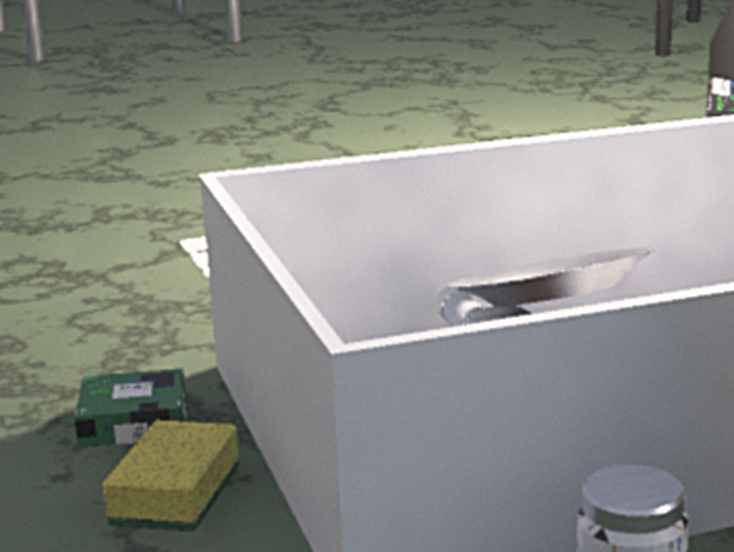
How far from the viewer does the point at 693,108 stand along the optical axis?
2.015m

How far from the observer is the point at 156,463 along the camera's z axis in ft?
3.062

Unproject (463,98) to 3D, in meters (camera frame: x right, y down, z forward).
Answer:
(0.153, -0.281, 2.131)

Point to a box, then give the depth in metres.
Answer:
(127, 405), 1.041 metres

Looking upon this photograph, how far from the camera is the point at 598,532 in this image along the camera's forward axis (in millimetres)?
734

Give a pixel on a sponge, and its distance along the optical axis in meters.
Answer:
(171, 476), 0.915 meters

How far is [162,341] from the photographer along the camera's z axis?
4.034 feet

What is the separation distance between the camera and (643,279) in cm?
126.0

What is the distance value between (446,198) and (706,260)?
28.0 centimetres

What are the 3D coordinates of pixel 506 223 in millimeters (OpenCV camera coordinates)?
(125, -47, 1199)

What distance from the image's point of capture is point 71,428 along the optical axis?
1.069 m

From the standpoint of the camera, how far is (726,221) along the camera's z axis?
4.157 ft

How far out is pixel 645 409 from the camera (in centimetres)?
82.8

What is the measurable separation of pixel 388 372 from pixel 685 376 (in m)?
0.197

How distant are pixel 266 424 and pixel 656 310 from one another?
314mm

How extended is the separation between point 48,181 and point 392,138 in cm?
47.1
